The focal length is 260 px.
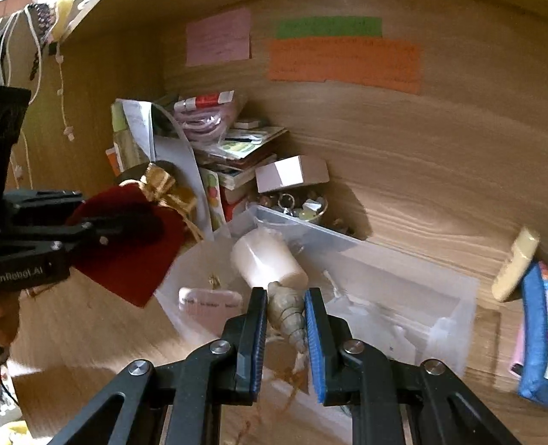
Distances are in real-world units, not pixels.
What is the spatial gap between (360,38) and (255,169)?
221mm

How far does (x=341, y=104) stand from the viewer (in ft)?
0.999

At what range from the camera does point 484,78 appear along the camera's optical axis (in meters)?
0.182

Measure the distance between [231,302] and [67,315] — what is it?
25.5cm

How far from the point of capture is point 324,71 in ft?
0.960

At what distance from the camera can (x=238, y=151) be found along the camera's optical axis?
12.14 inches

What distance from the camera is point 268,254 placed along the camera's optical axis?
26.2cm

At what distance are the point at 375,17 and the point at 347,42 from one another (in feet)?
0.163

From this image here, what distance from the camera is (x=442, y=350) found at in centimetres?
17.1

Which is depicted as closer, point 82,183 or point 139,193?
point 139,193

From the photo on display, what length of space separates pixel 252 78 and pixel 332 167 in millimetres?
181

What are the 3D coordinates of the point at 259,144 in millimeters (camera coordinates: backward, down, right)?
(-322, -98, -19)

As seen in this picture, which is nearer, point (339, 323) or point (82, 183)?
point (339, 323)

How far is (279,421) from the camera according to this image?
0.563ft

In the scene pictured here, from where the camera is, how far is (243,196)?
36.5cm

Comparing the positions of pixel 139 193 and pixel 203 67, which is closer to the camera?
pixel 139 193

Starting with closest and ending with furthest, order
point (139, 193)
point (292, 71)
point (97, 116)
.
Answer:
point (139, 193) < point (292, 71) < point (97, 116)

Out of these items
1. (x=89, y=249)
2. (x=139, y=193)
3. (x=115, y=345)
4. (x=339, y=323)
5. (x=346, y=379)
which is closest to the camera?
(x=346, y=379)

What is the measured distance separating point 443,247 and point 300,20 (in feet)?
1.179

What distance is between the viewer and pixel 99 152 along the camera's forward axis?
389mm

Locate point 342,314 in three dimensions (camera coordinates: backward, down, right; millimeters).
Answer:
(-198, 73, 55)

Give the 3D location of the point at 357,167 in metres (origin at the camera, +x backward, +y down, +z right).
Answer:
(-0.334, -0.074, 0.111)

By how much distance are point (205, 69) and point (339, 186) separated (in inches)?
11.98
